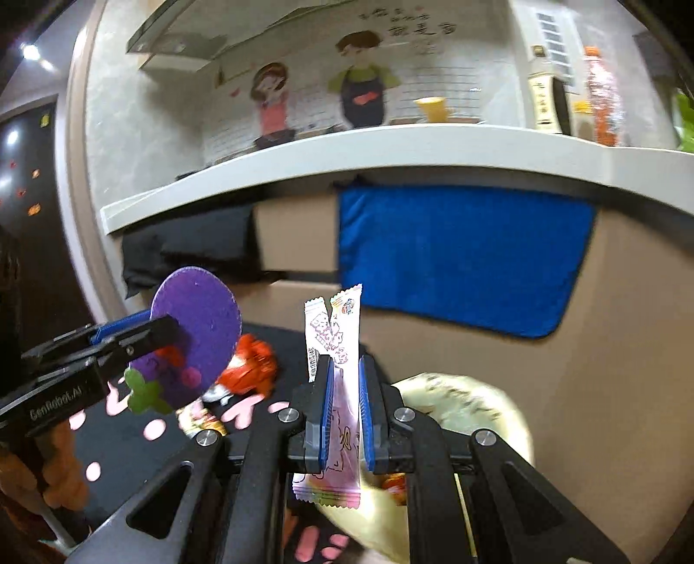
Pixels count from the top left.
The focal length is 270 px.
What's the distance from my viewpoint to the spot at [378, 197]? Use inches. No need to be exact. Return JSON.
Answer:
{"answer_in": 14}
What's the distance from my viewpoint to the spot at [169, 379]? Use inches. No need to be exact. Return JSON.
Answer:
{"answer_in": 5}
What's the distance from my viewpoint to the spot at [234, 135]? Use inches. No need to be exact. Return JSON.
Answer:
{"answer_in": 38}
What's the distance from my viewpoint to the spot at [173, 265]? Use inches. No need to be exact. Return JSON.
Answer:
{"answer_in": 22}
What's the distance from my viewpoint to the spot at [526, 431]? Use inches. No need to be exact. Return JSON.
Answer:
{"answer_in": 9}
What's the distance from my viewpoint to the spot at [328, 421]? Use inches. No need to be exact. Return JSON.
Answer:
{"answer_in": 3}
